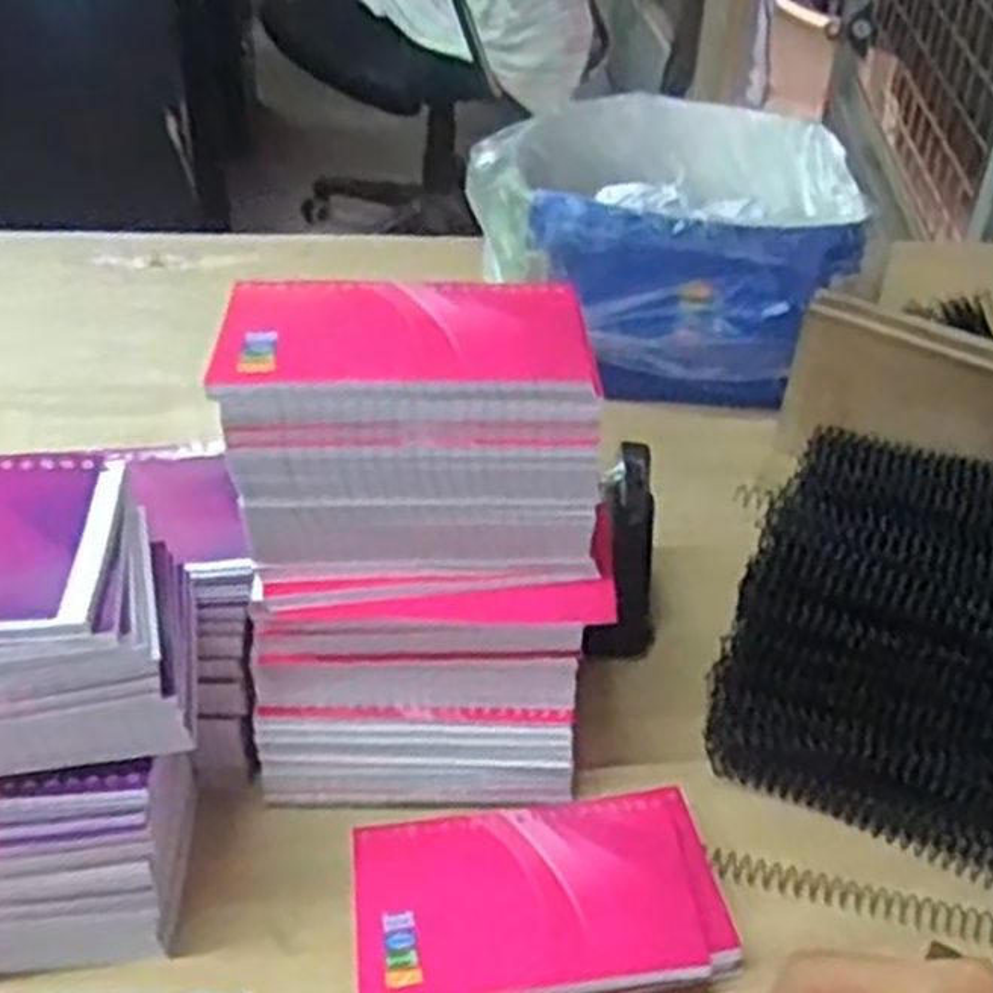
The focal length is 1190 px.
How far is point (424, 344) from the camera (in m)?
0.425
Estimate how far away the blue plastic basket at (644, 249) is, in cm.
82.1
